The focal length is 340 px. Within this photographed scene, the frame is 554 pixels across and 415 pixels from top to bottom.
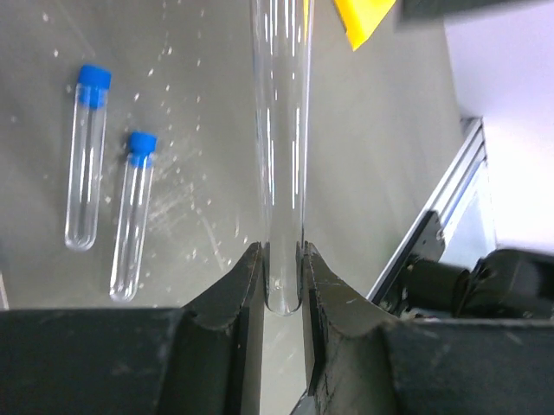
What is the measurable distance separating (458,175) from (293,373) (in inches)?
15.00

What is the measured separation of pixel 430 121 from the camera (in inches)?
16.55

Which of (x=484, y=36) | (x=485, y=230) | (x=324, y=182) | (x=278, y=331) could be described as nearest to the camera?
(x=278, y=331)

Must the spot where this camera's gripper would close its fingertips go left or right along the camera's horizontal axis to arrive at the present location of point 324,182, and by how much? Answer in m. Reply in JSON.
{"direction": "right", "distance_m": 0.035}

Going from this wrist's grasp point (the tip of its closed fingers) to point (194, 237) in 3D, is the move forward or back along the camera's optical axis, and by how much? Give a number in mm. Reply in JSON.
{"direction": "forward", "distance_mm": 59}

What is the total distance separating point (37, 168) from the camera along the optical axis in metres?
0.150

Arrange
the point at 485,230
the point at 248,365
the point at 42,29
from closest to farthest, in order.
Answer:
the point at 248,365 → the point at 42,29 → the point at 485,230

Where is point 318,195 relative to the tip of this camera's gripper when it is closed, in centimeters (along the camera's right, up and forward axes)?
(3.1, 2.9, 13.6)

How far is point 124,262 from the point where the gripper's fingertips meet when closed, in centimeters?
9.0

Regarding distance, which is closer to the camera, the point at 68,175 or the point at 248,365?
the point at 248,365

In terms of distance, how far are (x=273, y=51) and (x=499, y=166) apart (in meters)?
0.624

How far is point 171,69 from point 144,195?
72 millimetres

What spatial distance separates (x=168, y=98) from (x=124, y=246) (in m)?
0.084

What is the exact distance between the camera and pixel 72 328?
34mm

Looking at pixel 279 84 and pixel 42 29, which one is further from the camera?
pixel 42 29

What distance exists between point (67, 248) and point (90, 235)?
0.038 feet

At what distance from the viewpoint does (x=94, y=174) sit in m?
0.164

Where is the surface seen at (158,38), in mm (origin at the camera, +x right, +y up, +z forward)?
(-66, 91, 181)

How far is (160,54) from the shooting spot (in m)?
0.182

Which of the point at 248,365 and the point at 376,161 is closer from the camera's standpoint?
the point at 248,365

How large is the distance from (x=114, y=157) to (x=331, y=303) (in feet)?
0.460

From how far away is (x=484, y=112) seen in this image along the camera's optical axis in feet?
1.748

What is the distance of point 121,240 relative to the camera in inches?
6.95

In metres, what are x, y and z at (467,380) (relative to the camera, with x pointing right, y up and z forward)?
(0.017, -0.016, 0.030)

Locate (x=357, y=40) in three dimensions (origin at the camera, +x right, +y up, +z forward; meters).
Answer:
(0.066, 0.146, 0.292)

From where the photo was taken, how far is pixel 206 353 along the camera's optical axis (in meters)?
0.048

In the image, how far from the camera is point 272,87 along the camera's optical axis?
0.279 ft
